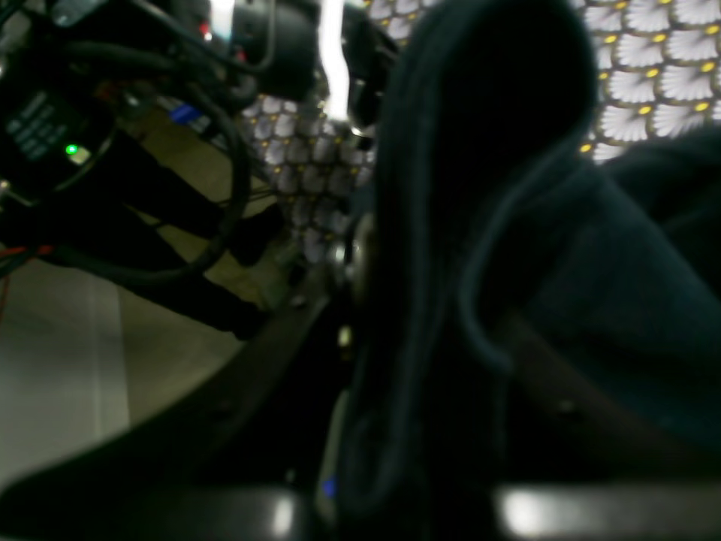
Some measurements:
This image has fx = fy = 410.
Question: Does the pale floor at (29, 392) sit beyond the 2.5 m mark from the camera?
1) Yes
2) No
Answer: 2) No

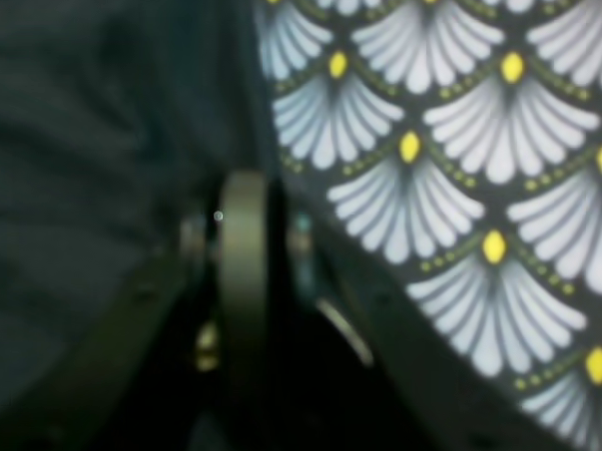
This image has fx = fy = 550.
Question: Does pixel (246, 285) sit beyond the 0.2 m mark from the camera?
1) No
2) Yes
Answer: 1) No

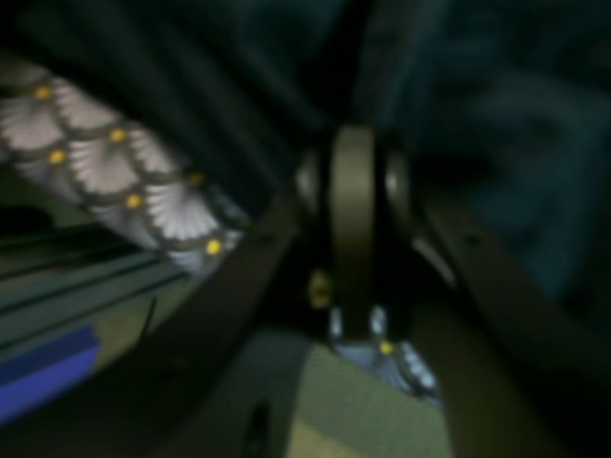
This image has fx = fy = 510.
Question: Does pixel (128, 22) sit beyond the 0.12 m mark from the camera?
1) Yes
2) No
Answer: 1) Yes

